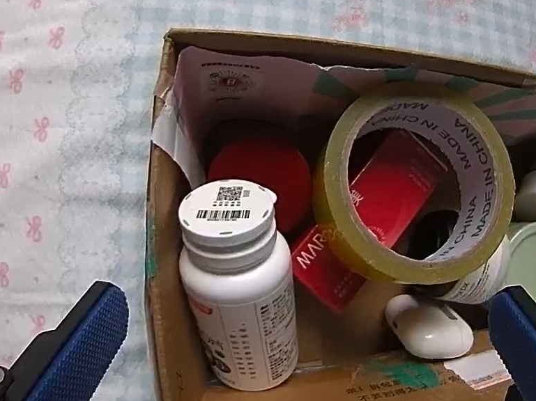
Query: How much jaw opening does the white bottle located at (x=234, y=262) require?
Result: ~4.4cm.
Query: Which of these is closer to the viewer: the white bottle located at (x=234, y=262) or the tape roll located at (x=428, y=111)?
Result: The white bottle.
